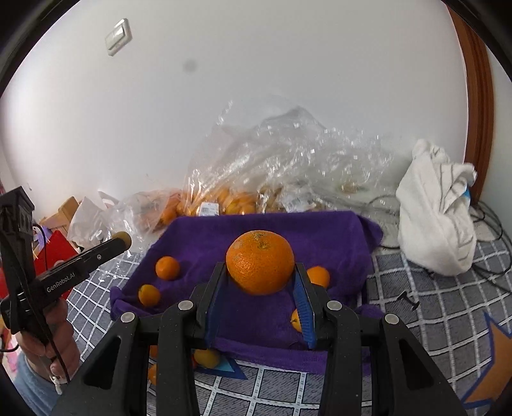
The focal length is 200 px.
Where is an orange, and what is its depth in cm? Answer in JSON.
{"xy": [260, 260], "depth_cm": 10.2}
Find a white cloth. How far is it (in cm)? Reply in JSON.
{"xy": [424, 198], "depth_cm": 18.8}
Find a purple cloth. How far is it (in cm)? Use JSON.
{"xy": [256, 331], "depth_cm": 19.3}
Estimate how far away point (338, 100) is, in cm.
30.3
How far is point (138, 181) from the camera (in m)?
0.520
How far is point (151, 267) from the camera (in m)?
0.291
